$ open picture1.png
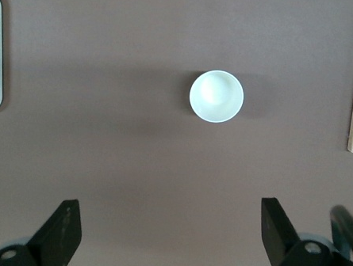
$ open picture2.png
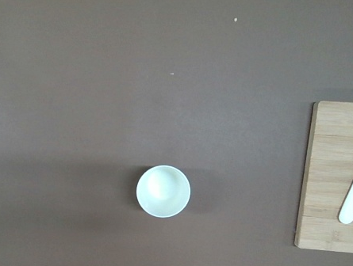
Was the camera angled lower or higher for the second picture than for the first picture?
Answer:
Higher.
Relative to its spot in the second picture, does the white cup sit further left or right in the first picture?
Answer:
Right.
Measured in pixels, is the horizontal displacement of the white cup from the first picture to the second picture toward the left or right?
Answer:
Left.
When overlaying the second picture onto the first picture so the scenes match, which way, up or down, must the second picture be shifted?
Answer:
Up.
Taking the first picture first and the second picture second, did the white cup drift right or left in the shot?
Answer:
Left.
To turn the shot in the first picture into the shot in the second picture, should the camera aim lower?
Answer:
No.
